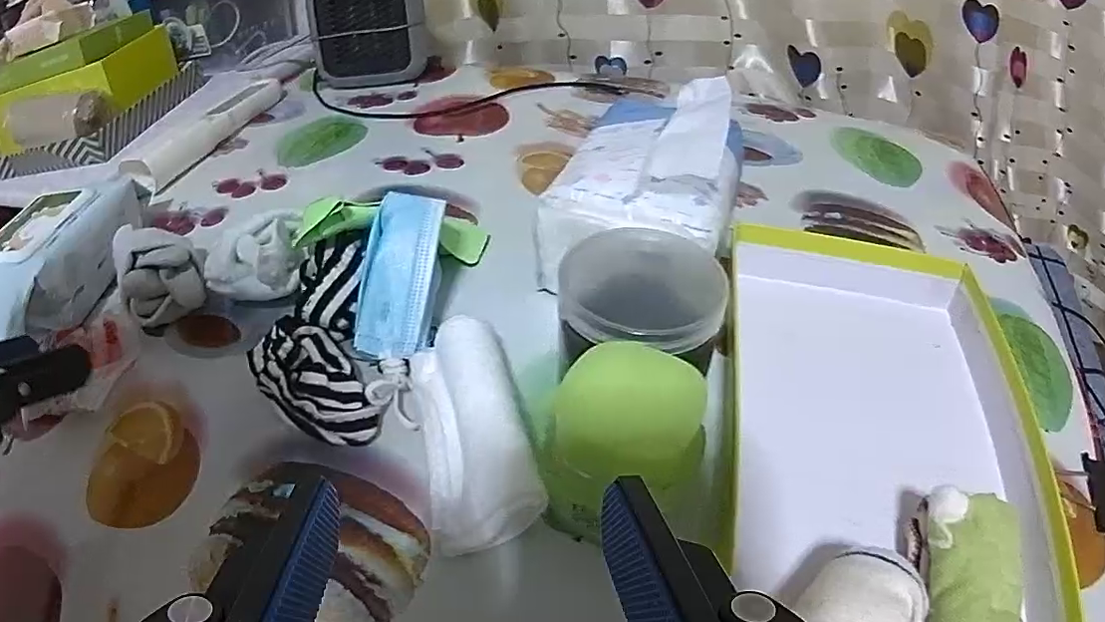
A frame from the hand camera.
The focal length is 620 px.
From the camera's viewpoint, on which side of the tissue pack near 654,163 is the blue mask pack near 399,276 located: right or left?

left

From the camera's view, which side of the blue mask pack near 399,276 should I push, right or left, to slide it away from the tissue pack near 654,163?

right

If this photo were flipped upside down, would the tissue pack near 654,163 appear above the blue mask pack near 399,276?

no

